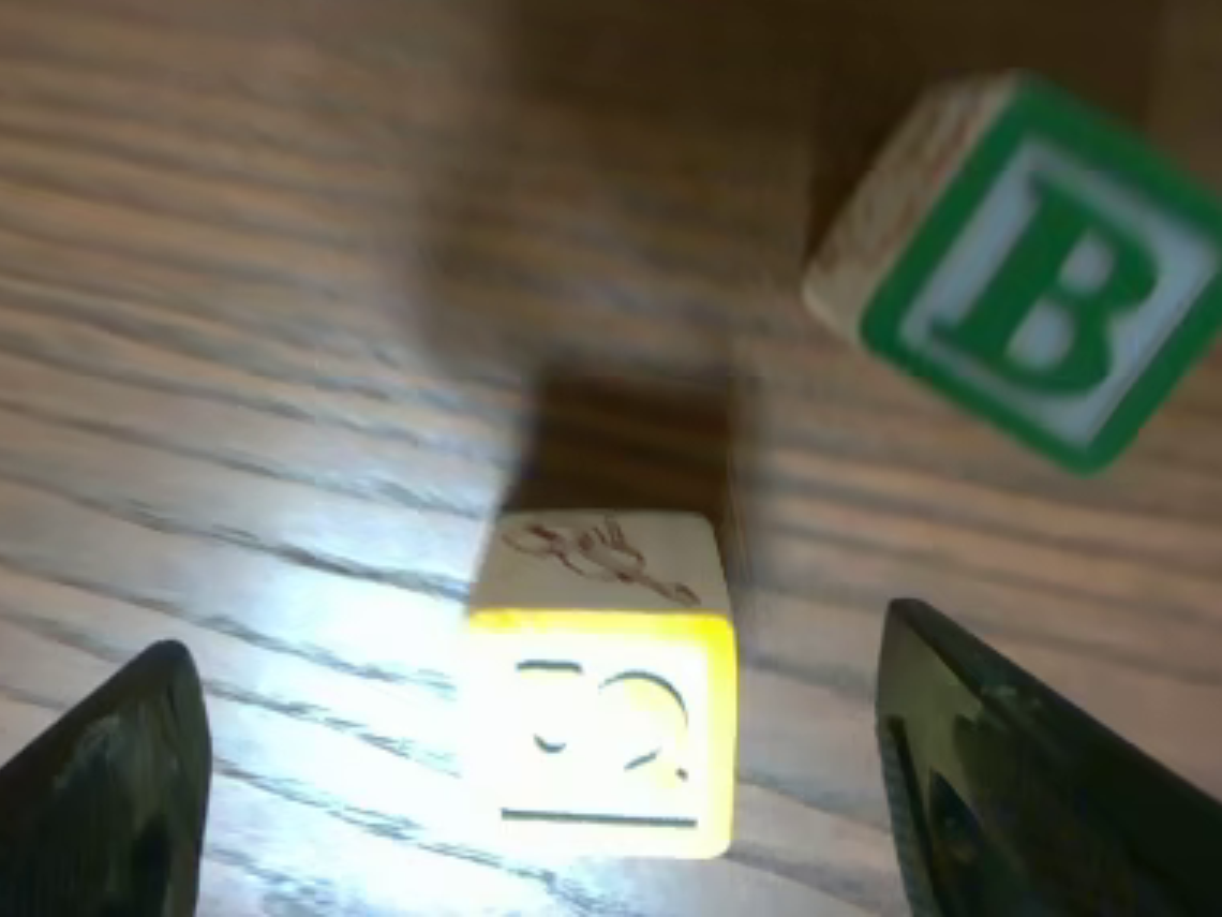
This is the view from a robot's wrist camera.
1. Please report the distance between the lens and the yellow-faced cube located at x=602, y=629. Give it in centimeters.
11.3 centimeters
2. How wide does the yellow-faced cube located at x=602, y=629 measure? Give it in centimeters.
3.0 centimeters
